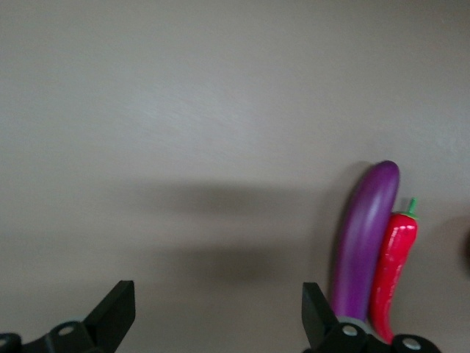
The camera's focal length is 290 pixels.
| the eggplant at (372, 200) span across (centimeters) | 4 |
| the eggplant at (372, 200) span (centimeters) | 16 |
| the eggplant at (372, 200) camera depth (centimeters) | 28 |
